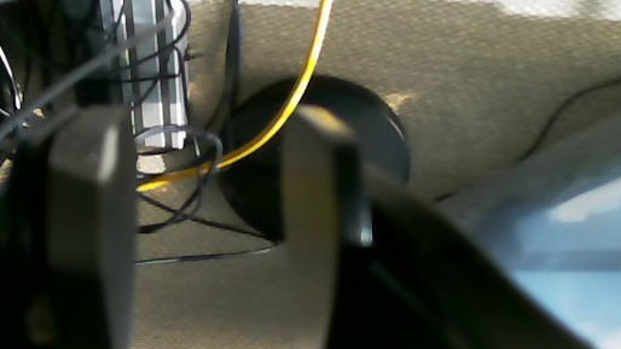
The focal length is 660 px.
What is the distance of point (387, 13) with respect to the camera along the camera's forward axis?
2.135 feet

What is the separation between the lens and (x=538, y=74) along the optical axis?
2.260 feet

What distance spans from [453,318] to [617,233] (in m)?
0.58

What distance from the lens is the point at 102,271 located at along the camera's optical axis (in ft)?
0.27

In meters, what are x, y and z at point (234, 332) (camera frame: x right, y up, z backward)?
(-0.103, -0.210, -0.869)

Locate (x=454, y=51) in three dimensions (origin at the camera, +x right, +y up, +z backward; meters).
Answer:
(0.135, 0.119, -0.675)

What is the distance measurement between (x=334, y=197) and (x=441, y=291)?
1.8 cm

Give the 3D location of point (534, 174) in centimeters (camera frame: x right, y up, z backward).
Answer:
(21.9, -0.1, -70.8)

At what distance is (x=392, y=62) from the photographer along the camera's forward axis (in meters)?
0.68

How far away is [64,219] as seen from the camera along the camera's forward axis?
79 mm

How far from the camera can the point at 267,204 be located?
70.0 centimetres

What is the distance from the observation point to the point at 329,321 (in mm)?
90

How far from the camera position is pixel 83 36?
628 mm

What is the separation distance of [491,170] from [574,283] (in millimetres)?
189

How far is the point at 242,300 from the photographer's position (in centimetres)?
83.2
